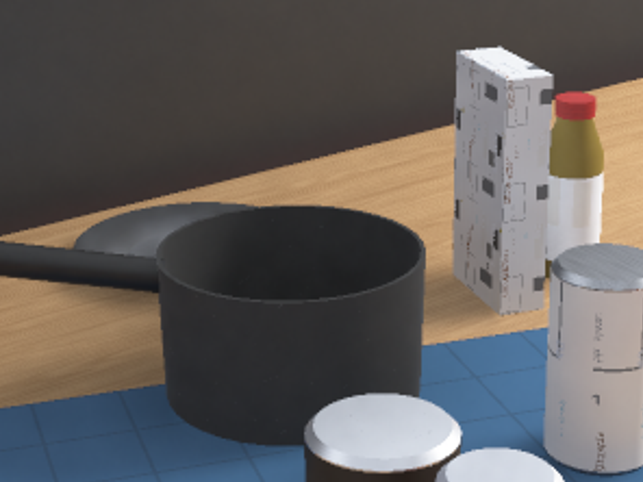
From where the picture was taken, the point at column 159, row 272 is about 970 mm away.
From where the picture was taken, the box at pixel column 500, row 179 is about 1103 mm away.
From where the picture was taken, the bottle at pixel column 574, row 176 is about 1164 mm away.
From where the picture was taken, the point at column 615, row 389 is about 889 mm away.
